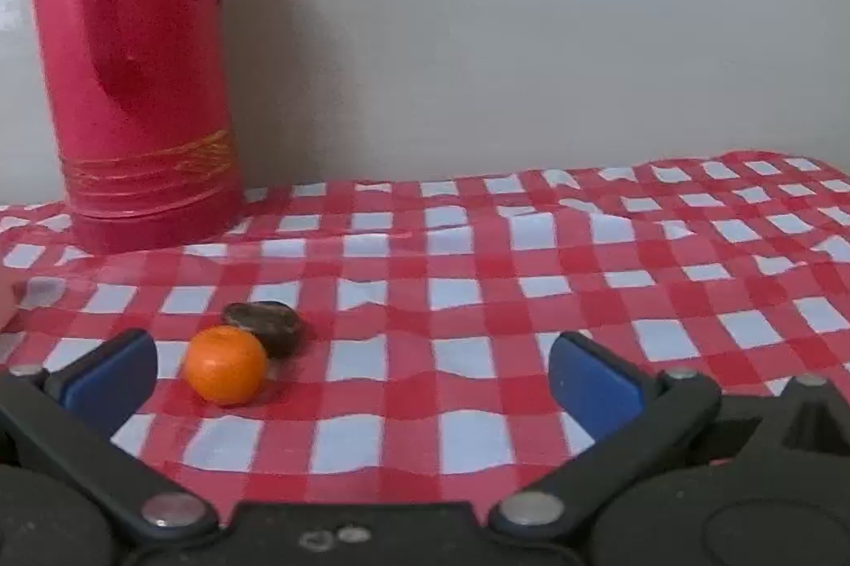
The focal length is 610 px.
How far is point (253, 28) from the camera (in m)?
0.527
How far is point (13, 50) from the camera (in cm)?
54.3
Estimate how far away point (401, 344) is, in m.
0.314
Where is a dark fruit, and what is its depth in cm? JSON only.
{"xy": [263, 326], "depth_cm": 30.2}
